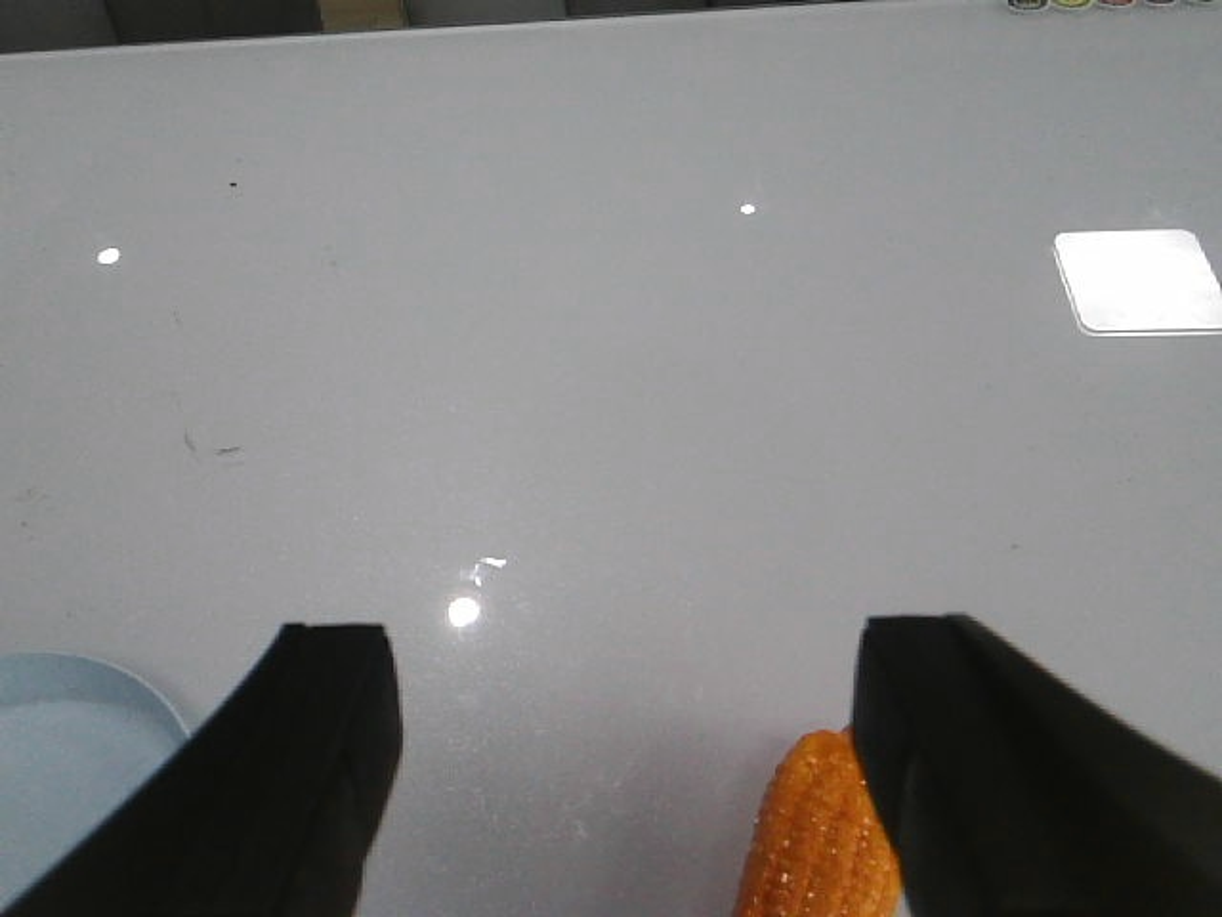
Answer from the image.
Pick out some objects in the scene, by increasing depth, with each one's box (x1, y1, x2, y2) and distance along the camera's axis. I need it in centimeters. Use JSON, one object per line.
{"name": "orange corn cob", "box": [735, 732, 901, 917], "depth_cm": 27.3}
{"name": "light blue plate", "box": [0, 653, 187, 909], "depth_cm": 36.2}

